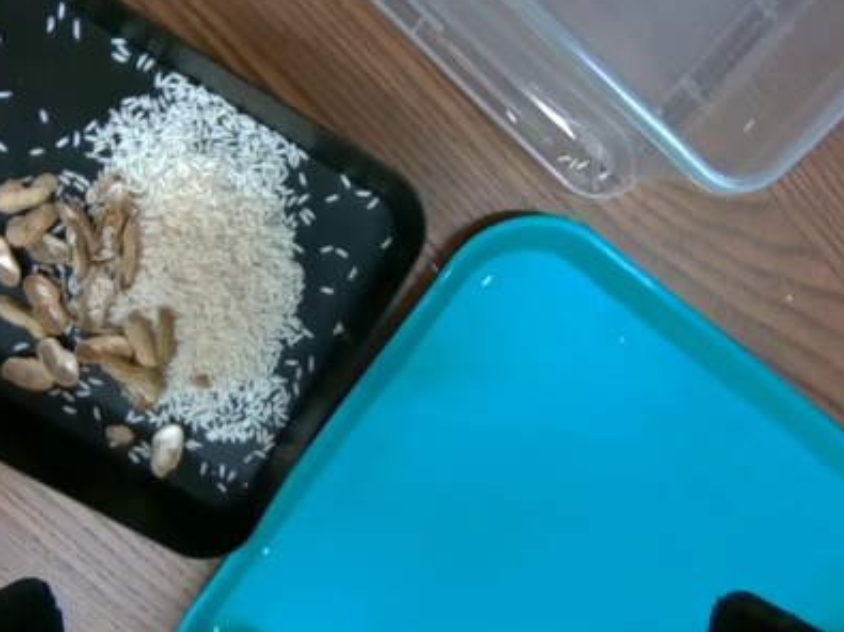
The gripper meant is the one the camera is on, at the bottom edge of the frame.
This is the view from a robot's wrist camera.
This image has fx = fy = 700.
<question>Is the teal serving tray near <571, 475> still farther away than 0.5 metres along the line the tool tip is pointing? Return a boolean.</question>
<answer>False</answer>
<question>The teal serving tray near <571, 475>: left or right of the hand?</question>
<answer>Right, that's it.</answer>
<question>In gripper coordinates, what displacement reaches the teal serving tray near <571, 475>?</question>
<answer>Go 0.091 metres right, 0.123 metres down and 0.214 metres forward.</answer>
